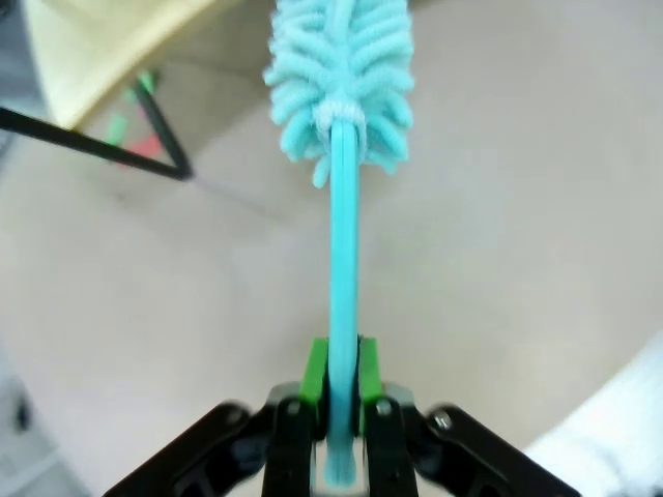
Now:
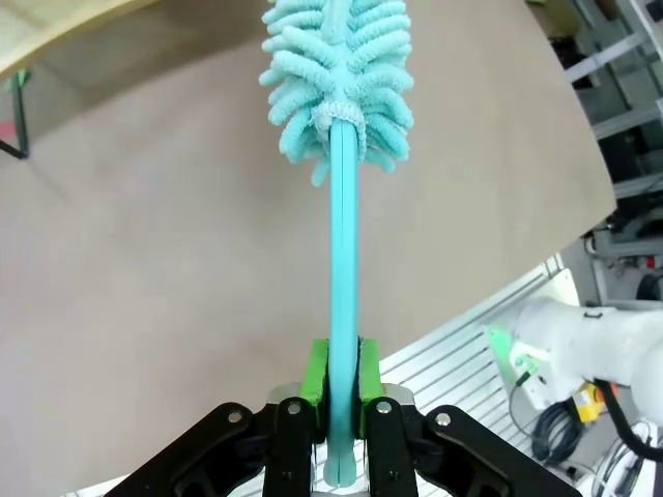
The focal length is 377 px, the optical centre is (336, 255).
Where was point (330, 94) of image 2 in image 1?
moved
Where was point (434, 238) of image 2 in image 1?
out of view
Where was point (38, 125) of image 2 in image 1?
[196, 132]
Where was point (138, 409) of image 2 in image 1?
hidden
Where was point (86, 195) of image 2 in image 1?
[305, 205]
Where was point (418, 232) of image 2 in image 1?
out of view
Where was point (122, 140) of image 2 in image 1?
hidden
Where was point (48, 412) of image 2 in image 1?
hidden
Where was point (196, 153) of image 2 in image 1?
[444, 123]
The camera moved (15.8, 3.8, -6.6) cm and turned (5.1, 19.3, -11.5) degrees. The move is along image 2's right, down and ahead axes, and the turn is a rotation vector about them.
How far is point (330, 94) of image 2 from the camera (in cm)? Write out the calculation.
Match in image 1: it moved, so can't triangulate
Depth ≈ 12.4 cm
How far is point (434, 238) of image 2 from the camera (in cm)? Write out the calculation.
Match in image 1: out of view, so can't triangulate
Depth ≈ 44.6 cm
